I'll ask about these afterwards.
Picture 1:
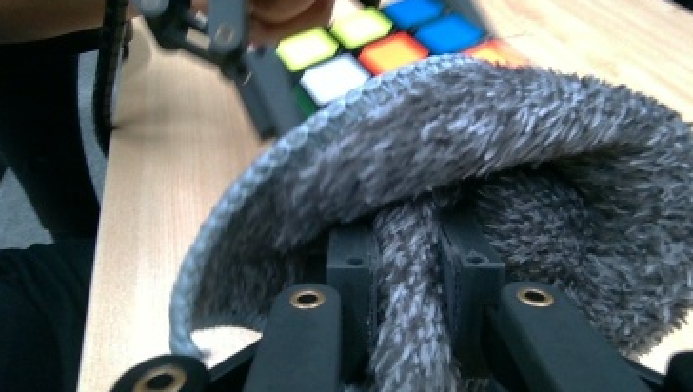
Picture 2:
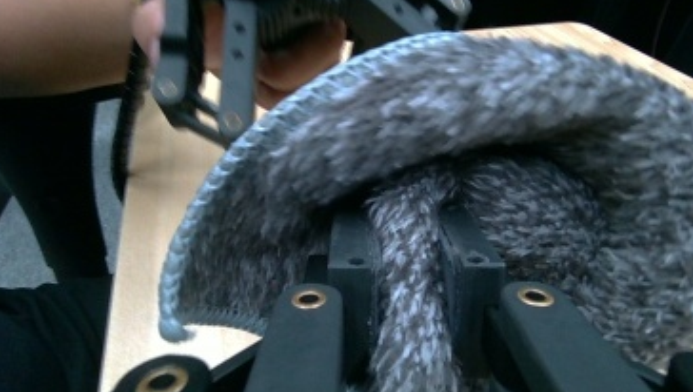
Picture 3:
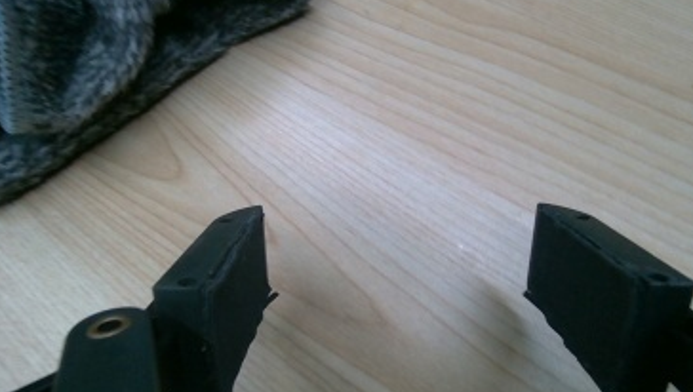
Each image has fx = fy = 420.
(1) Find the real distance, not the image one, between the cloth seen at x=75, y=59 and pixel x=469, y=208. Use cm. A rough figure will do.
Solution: 14 cm
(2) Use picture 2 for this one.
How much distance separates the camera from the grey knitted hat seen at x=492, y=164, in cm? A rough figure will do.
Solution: 9 cm
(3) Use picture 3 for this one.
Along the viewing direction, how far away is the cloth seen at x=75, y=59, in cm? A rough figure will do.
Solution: 14 cm
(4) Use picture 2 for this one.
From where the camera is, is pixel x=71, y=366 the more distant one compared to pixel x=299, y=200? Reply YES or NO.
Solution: YES
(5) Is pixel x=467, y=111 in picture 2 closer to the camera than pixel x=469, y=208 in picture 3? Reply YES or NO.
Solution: YES
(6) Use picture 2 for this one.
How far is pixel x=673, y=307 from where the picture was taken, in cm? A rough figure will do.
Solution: 8 cm
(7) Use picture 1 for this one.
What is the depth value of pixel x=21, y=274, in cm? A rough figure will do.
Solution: 27 cm
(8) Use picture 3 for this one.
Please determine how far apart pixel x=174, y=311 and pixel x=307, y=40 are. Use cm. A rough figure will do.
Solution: 14 cm
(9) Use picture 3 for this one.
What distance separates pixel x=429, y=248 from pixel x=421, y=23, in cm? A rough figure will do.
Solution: 11 cm
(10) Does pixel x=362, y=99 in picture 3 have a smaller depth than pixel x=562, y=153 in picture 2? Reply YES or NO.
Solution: NO
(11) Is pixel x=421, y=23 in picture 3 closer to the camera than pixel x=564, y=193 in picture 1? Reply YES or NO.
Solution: NO
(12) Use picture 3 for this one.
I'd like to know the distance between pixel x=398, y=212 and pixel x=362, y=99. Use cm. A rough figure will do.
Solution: 5 cm
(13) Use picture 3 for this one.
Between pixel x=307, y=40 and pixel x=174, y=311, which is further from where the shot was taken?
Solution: pixel x=307, y=40
